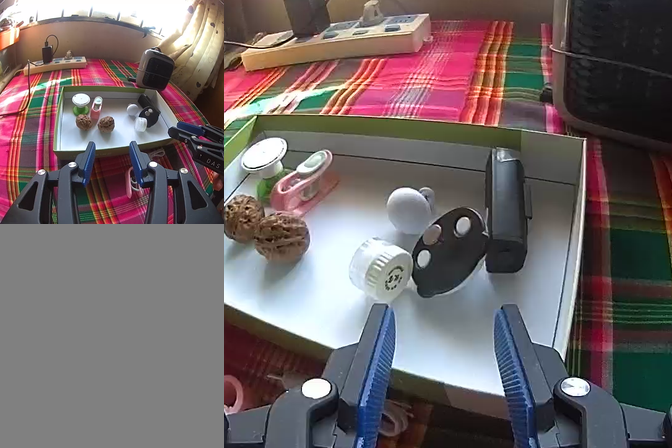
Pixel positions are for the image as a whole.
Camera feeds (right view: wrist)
Planning a pinch grasp: is the black case at (507, 213) narrower than the 0.9 centimeters finger gap? Reply YES or NO.
Answer:
NO
What's the depth of the black case at (507, 213) in this frame? Give it in centimeters.
Answer:
17.9 centimeters
